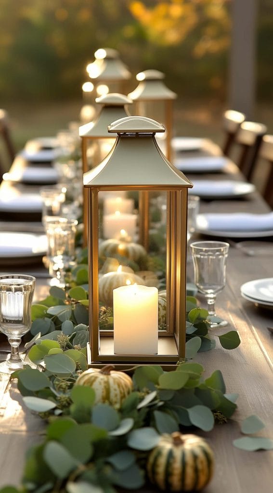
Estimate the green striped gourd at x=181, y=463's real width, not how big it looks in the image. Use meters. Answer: I'd say 0.091 m.
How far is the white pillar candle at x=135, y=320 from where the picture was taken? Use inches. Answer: About 69.5 in from the camera.
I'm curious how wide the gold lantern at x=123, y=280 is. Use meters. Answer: 0.160 m or so.
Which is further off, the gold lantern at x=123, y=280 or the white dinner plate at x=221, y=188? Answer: I think the white dinner plate.
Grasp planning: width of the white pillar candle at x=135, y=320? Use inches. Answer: The white pillar candle at x=135, y=320: about 2.9 in.
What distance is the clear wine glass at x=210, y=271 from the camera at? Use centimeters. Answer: Close to 209.4 cm.
